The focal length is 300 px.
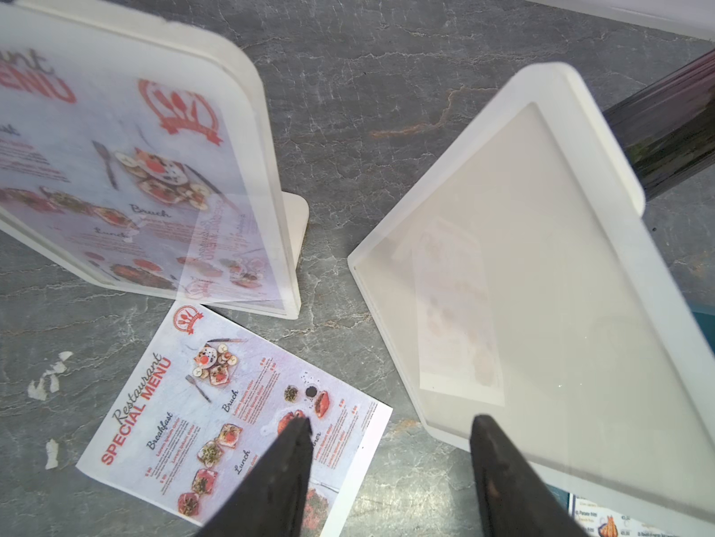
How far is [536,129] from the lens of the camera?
0.099m

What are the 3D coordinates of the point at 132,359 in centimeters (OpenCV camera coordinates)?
(-18.4, 7.0, 26.8)

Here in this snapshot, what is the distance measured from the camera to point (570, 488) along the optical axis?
0.144 meters

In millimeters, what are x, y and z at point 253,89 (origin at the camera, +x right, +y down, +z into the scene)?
(-29, -48, 90)

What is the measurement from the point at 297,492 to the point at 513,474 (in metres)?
0.057

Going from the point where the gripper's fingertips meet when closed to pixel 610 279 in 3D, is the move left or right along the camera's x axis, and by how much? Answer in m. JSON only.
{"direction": "right", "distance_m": 0.077}

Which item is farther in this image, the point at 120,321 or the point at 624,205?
the point at 120,321

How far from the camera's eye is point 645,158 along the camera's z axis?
261 mm

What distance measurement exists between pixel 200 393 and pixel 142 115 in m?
0.227

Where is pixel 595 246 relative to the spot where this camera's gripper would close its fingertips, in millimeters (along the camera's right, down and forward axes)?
(72, -56, 0)

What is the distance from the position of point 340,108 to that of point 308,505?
0.344m

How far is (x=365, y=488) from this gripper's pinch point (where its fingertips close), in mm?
212

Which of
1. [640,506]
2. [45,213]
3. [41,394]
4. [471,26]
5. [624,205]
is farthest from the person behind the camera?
[471,26]

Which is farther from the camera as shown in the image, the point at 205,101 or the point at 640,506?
the point at 640,506

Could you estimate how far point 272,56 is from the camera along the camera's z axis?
0.315 metres

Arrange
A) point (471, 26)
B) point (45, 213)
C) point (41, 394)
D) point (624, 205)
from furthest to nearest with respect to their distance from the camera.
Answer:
point (471, 26)
point (41, 394)
point (45, 213)
point (624, 205)

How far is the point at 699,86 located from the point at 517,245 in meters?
0.259

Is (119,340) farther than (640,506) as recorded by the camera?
Yes

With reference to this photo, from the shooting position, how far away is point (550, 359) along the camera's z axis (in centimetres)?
12.9

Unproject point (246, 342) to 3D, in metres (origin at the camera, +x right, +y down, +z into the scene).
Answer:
(-0.096, 0.060, 0.275)

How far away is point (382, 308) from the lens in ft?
0.852

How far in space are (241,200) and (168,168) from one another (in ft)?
0.088

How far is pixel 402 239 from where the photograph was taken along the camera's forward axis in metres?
0.191

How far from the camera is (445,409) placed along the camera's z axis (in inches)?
8.99

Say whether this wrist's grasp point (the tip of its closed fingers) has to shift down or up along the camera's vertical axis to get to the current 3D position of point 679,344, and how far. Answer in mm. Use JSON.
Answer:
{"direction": "up", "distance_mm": 27}

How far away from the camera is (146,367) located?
0.267 m

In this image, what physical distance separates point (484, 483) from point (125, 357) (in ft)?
0.960
